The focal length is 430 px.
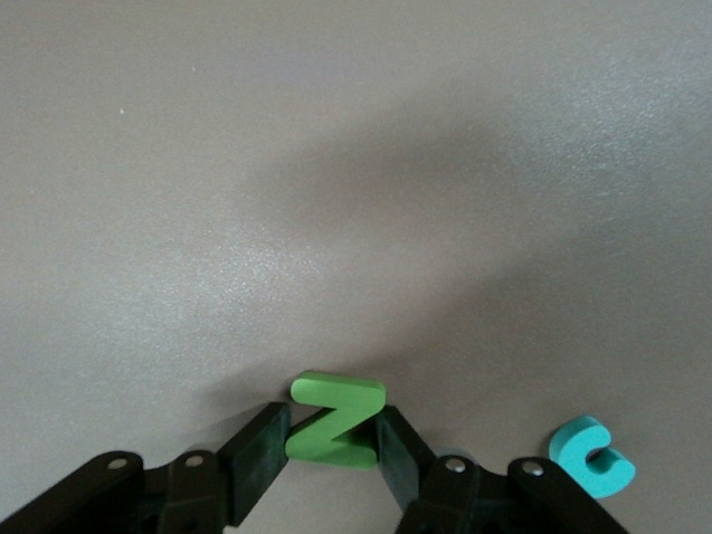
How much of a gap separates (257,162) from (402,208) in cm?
5.1

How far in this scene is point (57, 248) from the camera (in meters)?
0.15

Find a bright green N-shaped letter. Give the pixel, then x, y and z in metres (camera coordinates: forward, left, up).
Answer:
[340, 391], at (0.144, 0.005, -0.042)

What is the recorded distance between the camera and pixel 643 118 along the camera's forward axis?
13.9cm

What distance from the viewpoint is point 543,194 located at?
0.14m

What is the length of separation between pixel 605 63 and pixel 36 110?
188mm

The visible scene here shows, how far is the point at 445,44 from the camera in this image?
0.457ft

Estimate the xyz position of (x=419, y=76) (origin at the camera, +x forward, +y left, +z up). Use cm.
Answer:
(14.0, -2.1, 6.2)

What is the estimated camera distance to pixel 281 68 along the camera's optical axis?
142 millimetres

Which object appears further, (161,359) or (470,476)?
(161,359)

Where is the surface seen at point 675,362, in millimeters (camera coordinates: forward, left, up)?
(145, -109, -33)

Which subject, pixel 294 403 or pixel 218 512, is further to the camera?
pixel 294 403

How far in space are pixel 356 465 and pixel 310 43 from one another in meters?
0.14

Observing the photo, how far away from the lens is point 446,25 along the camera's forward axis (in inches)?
5.47

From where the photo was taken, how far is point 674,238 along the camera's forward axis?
142mm

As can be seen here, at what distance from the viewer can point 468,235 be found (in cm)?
14.4

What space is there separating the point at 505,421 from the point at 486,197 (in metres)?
0.08
